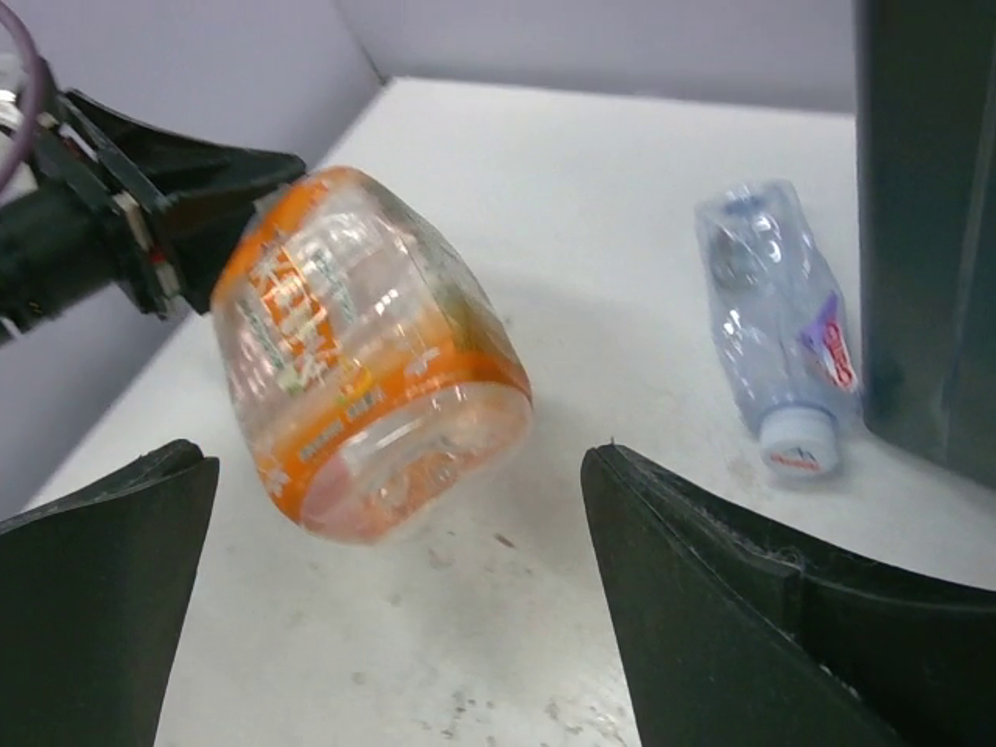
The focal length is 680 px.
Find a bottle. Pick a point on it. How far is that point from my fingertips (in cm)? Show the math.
Where the fingertips would meet: at (396, 455), depth ≈ 14.9 cm
Bottle: at (375, 374), depth ≈ 23.5 cm
Ahead = object depth − fingertip depth = 23.5 − 14.9 = 8.6 cm
Right of the fingertips ≈ -0.9 cm
Down from the fingertips ≈ -1.8 cm
Total distance = √(ahead² + right² + down²) = √(8.6² + (-0.9)² + (-1.8)²) = 8.8 cm
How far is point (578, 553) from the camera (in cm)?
35.5
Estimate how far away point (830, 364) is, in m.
0.324
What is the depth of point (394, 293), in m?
0.245
